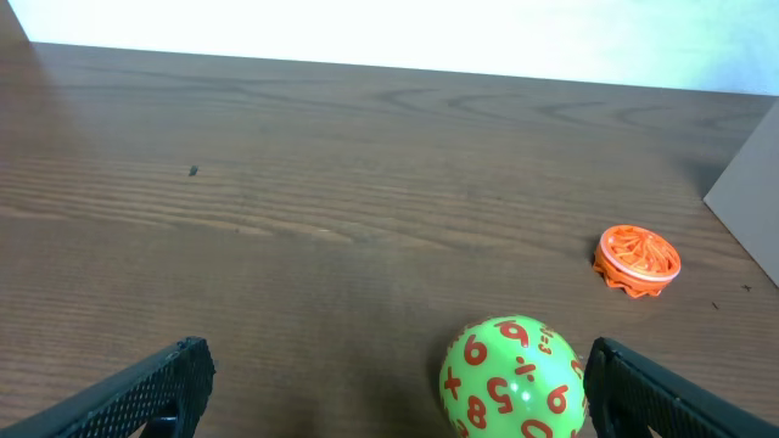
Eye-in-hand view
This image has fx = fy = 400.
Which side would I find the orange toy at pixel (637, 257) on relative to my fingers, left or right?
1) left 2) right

2

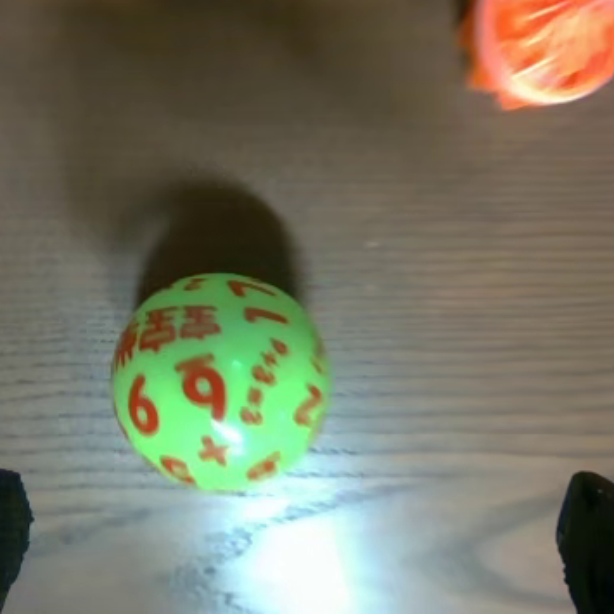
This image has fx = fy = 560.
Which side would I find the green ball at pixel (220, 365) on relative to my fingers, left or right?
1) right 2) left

2

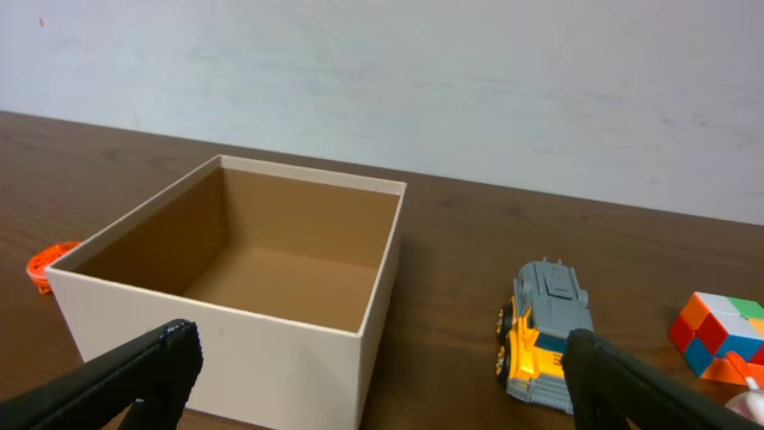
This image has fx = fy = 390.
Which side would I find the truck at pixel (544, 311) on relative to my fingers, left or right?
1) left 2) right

2

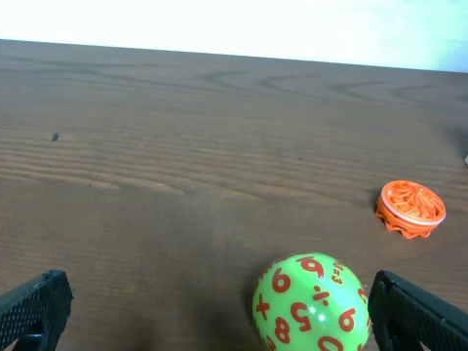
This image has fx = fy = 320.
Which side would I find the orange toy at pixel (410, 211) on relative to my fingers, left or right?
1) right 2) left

1

